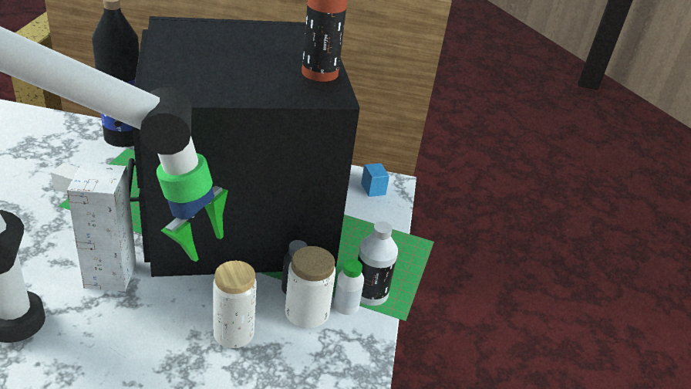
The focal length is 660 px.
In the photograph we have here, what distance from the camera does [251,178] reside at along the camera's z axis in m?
1.03

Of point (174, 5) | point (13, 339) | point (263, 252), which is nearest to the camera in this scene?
point (13, 339)

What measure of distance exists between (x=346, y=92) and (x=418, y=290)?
128.6cm

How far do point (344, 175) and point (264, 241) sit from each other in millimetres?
184

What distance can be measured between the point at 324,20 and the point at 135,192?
55.4cm

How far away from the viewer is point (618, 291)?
7.579 feet

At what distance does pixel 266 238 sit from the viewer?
1110 mm

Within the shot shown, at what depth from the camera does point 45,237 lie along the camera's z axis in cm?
116.5

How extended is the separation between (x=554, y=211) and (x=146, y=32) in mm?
1947

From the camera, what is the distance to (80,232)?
3.305ft

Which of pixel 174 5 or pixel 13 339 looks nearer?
pixel 13 339

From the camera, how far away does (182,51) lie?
1.07m

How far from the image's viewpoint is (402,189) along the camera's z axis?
140.8cm

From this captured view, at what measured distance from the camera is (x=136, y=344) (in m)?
1.00

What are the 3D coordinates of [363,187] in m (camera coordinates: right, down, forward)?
(0.038, -0.014, 1.394)

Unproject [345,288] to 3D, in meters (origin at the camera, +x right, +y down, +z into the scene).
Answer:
(-0.001, 0.152, 1.066)

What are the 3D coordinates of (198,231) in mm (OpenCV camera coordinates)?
(-241, 61, 1076)

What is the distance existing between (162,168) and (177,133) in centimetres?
8.5

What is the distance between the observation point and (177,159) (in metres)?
0.86

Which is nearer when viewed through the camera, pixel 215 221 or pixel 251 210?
pixel 215 221

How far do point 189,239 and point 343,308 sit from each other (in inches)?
11.77

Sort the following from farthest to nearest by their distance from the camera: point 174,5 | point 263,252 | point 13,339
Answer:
1. point 174,5
2. point 263,252
3. point 13,339
